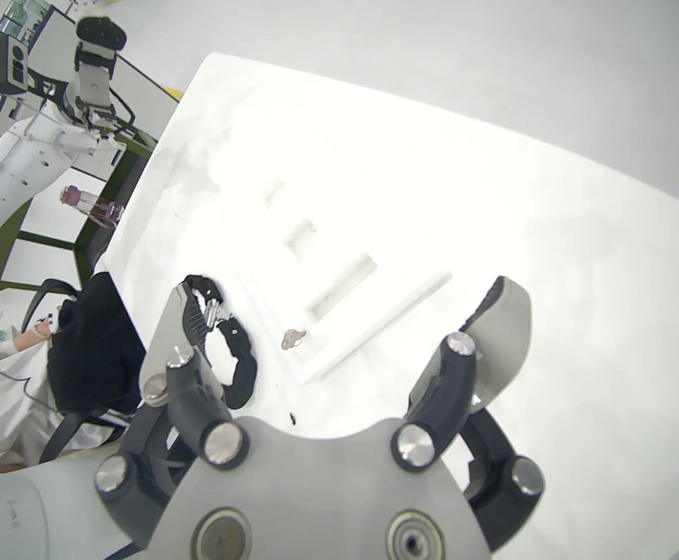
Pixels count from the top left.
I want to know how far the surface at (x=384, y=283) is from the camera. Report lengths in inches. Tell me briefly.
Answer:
The depth of the surface at (x=384, y=283) is 10.1 in.
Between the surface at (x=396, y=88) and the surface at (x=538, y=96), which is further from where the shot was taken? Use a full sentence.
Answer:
Between the surface at (x=538, y=96) and the surface at (x=396, y=88), the greater distance from the camera belongs to the surface at (x=396, y=88).
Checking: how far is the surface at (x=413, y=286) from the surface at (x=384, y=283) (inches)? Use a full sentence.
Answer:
The estimated distance from the surface at (x=384, y=283) to the surface at (x=413, y=286) is 1.2 in.
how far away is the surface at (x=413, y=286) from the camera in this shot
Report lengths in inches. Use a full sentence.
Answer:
The surface at (x=413, y=286) has a depth from the camera of 9.5 in.
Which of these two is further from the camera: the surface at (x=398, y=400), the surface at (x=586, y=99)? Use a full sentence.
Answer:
Seen from the camera, of the surface at (x=398, y=400) and the surface at (x=586, y=99) the further one is the surface at (x=586, y=99).
